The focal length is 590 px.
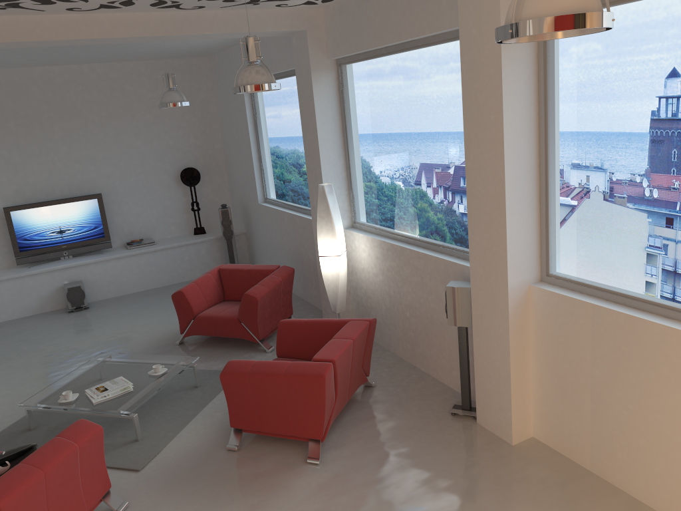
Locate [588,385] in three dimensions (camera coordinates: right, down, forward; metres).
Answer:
(1.61, 0.85, 3.84)

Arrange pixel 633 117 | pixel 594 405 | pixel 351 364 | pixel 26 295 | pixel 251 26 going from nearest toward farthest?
pixel 633 117, pixel 594 405, pixel 351 364, pixel 251 26, pixel 26 295

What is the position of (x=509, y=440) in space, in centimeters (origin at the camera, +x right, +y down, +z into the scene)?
(125, 137, 437)

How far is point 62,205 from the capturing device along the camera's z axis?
8901 millimetres

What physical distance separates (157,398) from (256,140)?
14.6 ft

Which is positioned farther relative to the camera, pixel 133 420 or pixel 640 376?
pixel 133 420

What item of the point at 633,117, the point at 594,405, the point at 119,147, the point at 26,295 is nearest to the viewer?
the point at 633,117

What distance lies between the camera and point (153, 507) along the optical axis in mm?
4063

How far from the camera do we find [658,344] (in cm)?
332

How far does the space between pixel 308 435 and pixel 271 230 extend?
4.71 metres

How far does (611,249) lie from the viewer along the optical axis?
3.62 metres

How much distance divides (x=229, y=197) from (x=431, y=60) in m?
6.15

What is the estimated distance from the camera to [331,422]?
4.55 metres

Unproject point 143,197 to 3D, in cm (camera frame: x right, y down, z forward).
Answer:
(-323, -95, 965)

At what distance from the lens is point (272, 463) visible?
4.43 metres

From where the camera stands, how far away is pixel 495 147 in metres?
3.88

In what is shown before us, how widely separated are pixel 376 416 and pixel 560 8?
3.76 metres

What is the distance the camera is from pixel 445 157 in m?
4.90

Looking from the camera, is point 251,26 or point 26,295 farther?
point 26,295

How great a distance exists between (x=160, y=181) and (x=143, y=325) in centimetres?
296

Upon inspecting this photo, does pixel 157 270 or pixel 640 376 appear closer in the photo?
pixel 640 376

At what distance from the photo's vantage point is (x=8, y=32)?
481 centimetres

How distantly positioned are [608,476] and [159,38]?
5.14 meters
